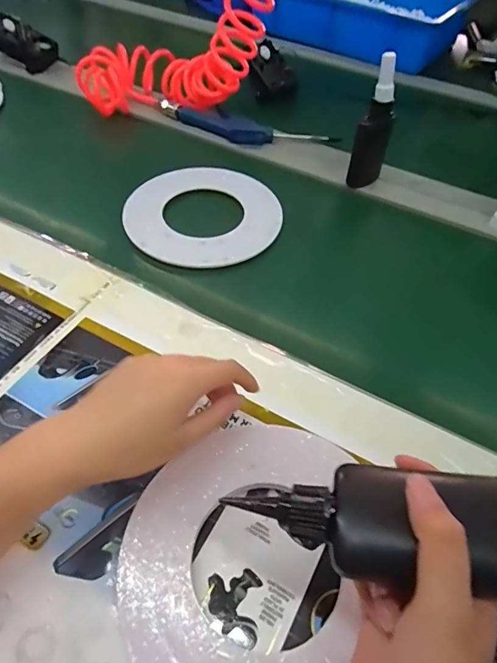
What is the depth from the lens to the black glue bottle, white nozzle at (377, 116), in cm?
57.0
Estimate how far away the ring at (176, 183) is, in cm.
57.0
